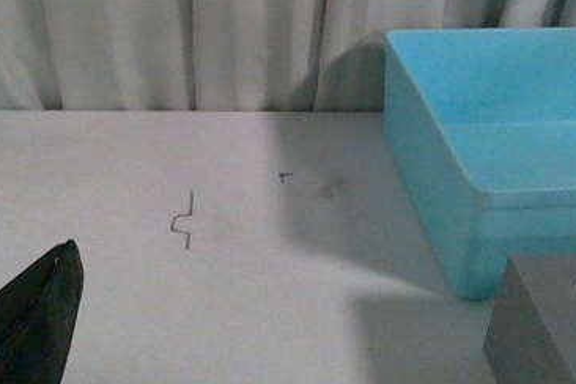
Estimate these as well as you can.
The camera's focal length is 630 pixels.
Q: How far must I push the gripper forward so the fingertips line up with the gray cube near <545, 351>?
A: Approximately 13.3 cm.
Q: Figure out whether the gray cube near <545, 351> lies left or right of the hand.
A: Right.
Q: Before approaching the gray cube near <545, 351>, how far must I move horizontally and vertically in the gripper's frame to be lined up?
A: 13.0 cm to the right and 18.7 cm down.
